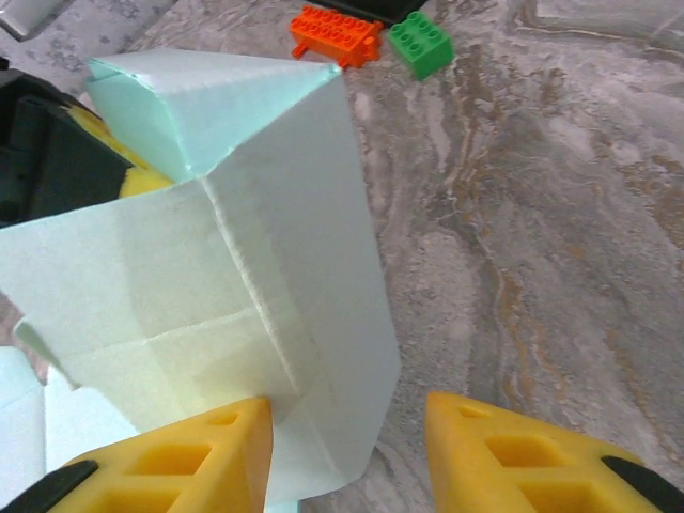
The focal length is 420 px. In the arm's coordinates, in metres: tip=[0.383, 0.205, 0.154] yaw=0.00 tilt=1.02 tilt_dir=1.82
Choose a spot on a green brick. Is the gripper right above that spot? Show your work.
Green brick: pixel (419, 44)
Spot straight below the gripper: (455, 457)
Gap right in the image: about 0.020 m, ignoring height (the point only appears left of the landing spot because of the viewpoint)
Gap up in the image: about 0.273 m
Image right, in the arm's axes = (cos(yaw), sin(yaw)) = (cos(0.00), sin(0.00)) = (1.000, 0.000)
Image up, in the arm's axes = (-sin(yaw), cos(yaw)) = (0.000, 1.000)
Move = gap right * image right + gap up * image up = 0.020 * (1.000, 0.000) + 0.273 * (0.000, 1.000) = (0.020, 0.273) m
New position = tip + move = (0.383, 0.205) + (0.020, 0.273) = (0.403, 0.478) m
Distance to move = sqrt(0.020^2 + 0.273^2) = 0.274 m
Lined up (within 0.02 m)? 0.274 >= 0.02, so no
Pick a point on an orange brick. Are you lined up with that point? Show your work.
Orange brick: pixel (337, 32)
Spot straight below the gripper: (455, 457)
Gap right in the image: about -0.046 m
Gap up in the image: about 0.332 m
Image right, in the arm's axes = (cos(yaw), sin(yaw)) = (cos(0.00), sin(0.00)) = (1.000, 0.000)
Image up, in the arm's axes = (-sin(yaw), cos(yaw)) = (0.000, 1.000)
Move = gap right * image right + gap up * image up = -0.046 * (1.000, 0.000) + 0.332 * (0.000, 1.000) = (-0.046, 0.332) m
New position = tip + move = (0.383, 0.205) + (-0.046, 0.332) = (0.337, 0.537) m
Distance to move = sqrt((-0.046)^2 + 0.332^2) = 0.335 m
Lined up (within 0.02 m)? 0.335 >= 0.02, so no
